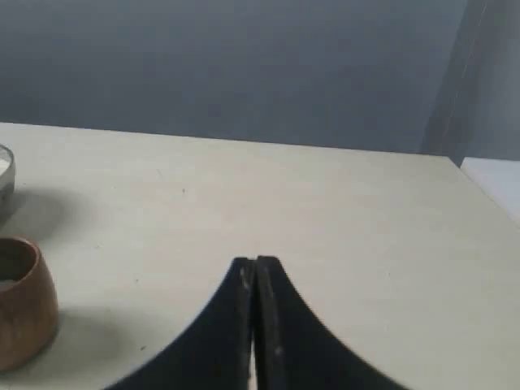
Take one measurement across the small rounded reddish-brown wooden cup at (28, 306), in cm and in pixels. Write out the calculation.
True size ~ 8.4 cm
Endpoints: (28, 241), (28, 357)
Size in pixels = 357 - 241 = 116 px
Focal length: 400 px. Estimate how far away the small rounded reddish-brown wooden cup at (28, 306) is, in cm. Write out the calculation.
Depth = focal length * true size / size in pixels = 400 * 8.4 / 116 = 29.0 cm
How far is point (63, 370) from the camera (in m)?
0.301
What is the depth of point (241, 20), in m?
0.832
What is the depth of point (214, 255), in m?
0.427
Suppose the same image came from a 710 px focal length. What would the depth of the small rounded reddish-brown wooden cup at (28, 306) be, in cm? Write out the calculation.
Depth = focal length * true size / size in pixels = 710 * 8.4 / 116 = 51.4 cm
